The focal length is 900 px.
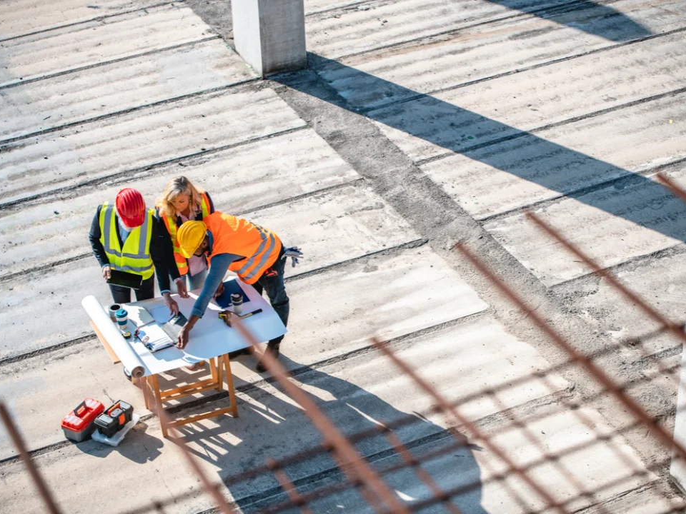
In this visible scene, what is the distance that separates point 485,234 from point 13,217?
15.4 feet

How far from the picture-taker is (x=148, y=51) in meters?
11.7

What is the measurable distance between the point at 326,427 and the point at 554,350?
6.58 ft

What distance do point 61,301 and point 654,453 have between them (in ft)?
16.8

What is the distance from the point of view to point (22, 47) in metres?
11.9

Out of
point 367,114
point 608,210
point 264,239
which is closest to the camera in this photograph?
point 264,239

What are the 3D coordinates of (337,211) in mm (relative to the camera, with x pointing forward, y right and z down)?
(8946, -53, -451)

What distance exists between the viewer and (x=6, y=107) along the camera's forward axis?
424 inches

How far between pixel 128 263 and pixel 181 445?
4.59 ft

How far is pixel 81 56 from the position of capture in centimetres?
1164

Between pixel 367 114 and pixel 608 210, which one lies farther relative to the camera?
pixel 367 114

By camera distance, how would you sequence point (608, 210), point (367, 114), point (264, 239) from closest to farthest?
point (264, 239) → point (608, 210) → point (367, 114)

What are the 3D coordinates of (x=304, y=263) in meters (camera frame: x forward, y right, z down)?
(8.36, -0.36, 0.06)

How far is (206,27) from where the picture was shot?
12207mm

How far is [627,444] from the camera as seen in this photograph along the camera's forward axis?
6491 mm

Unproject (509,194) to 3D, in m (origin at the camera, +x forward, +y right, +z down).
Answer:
(9.02, 1.67, -0.63)

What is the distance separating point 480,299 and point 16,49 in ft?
24.6

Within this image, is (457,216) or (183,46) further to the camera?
(183,46)

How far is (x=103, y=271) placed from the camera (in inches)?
266

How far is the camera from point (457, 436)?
6.62 m

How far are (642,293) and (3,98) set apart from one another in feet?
25.4

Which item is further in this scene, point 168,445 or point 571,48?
point 571,48

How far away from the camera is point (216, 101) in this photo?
10.7m
